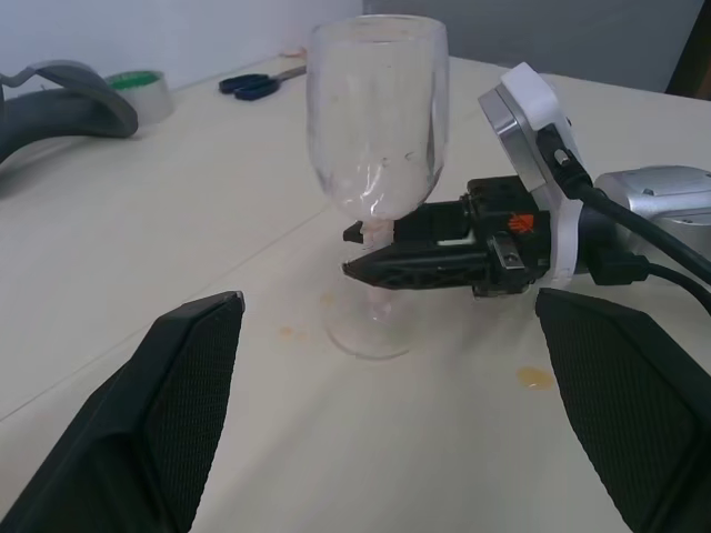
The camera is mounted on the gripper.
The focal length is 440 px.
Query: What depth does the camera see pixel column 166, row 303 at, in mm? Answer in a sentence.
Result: Relative to the camera, pixel column 166, row 303 sits at a depth of 304mm.
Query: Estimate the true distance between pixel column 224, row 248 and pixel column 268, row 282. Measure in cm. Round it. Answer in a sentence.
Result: The direct distance between pixel column 224, row 248 and pixel column 268, row 282 works out to 6cm.
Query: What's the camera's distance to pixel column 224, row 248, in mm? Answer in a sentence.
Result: The depth of pixel column 224, row 248 is 348mm.
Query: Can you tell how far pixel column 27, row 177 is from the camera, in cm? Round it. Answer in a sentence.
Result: In camera coordinates, pixel column 27, row 177 has a depth of 46cm.
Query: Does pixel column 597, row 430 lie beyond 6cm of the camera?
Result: Yes.
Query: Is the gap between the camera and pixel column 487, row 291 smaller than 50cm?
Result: Yes.
